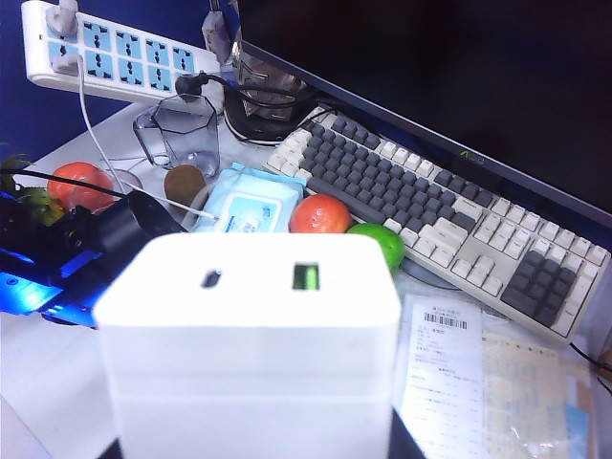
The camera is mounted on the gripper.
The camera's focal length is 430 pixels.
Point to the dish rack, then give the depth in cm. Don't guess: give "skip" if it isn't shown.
skip
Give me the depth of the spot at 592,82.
32.1 cm
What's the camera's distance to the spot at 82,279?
31.2 cm
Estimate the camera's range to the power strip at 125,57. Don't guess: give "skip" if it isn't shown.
59.7 cm
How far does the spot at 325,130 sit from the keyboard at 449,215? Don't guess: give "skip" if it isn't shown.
22.0 cm
